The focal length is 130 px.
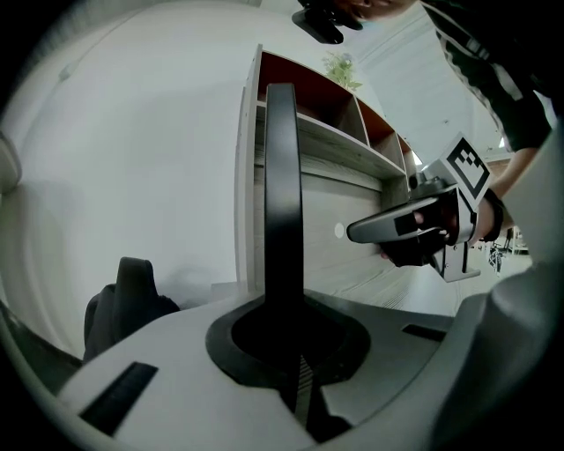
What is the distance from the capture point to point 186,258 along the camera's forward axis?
9.93 inches

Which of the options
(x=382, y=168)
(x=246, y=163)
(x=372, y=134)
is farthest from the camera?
(x=372, y=134)

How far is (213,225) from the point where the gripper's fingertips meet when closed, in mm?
236

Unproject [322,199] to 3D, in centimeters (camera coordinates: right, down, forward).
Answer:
(12.9, -7.9, 40.6)

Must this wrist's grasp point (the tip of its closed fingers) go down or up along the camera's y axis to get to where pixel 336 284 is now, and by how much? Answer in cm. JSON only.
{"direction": "down", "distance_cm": 8.6}

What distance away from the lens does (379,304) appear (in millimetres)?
181

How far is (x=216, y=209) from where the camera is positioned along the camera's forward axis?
0.28 meters

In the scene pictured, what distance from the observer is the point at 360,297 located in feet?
0.70

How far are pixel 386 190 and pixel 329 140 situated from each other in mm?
458

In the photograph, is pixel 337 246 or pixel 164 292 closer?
pixel 164 292

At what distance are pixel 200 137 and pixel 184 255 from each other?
0.28 metres

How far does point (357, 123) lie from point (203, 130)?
443mm

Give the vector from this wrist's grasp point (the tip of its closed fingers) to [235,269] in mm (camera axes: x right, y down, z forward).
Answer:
(-114, 53, 184)

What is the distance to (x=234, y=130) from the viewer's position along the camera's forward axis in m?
0.29

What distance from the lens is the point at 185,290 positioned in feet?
0.81

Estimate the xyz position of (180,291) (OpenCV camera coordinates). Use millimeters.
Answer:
(-230, 152, 242)

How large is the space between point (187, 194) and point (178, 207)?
3.5cm

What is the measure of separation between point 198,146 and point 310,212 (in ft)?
1.13

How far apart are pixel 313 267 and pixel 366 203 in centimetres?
35.9

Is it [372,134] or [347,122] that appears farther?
[372,134]

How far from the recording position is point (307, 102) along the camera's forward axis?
370 mm

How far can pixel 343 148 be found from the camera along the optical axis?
0.32 metres

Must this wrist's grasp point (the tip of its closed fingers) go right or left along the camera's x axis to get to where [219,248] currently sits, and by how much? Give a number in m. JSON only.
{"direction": "left", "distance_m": 0.146}

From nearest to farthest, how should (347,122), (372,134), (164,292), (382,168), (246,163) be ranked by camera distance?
(246,163)
(164,292)
(347,122)
(382,168)
(372,134)

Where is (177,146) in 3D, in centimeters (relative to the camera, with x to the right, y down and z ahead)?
(-24.3, -18.3, 23.9)

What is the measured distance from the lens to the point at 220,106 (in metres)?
0.27

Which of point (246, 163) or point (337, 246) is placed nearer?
point (246, 163)
